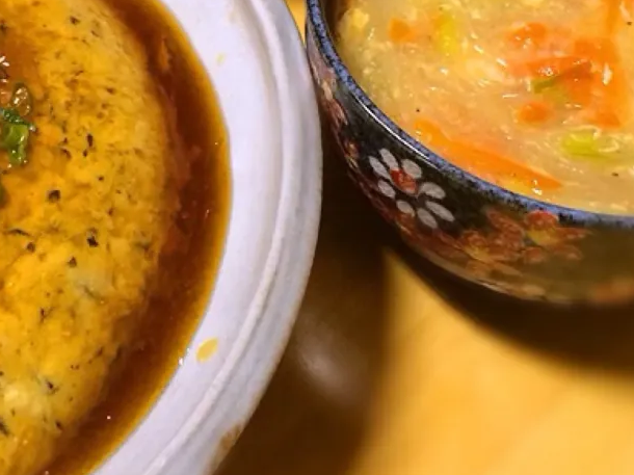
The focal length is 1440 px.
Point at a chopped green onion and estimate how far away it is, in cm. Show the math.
Location: (590, 144)
Opposite edges: (561, 141), (619, 147)
Span in pixels = sqrt((619 - 561)^2 + (147 - 141)^2) = 58 px
Real span: about 1.5 cm
Depth = focal length * real span / span in pixels = 1440 * 1.5 / 58 = 37.2 cm
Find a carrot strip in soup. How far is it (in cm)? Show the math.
Location: (481, 159)
Opposite edges: (413, 128), (557, 187)
Span in pixels = sqrt((557 - 413)^2 + (187 - 128)^2) = 156 px
Real span: about 4.0 cm
Depth = focal length * real span / span in pixels = 1440 * 4.0 / 156 = 36.9 cm
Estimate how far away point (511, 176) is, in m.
0.364
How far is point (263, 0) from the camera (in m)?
0.391
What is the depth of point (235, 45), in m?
0.402
